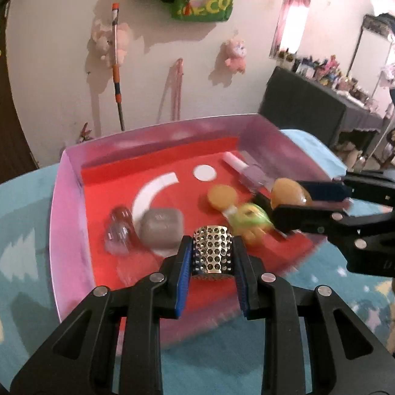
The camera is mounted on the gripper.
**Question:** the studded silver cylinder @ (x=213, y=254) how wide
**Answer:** About 2.3 centimeters.

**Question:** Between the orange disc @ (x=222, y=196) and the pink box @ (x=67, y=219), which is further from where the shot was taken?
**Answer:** The orange disc.

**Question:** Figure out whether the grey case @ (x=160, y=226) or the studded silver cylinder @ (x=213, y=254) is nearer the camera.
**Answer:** The studded silver cylinder.

